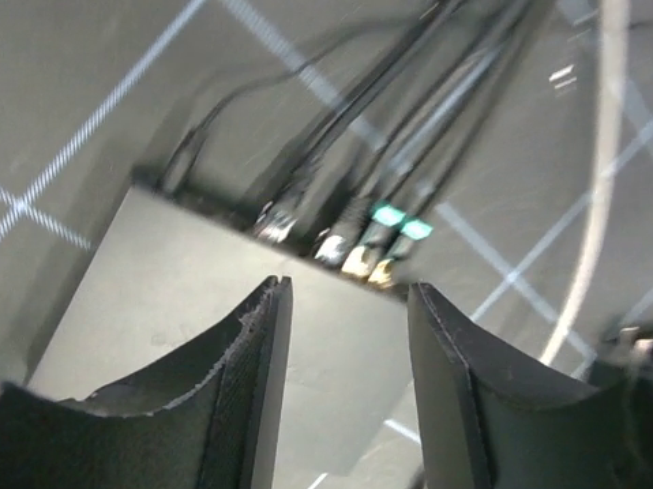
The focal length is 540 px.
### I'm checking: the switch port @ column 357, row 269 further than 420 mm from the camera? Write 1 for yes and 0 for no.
0

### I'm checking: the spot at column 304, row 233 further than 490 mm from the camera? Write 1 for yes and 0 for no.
0

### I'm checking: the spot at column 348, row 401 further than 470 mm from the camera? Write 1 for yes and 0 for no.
0

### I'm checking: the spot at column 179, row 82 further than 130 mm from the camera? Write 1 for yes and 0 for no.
1

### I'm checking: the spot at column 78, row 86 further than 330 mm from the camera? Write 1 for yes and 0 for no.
0

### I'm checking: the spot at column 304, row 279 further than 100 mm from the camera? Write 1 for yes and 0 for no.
1

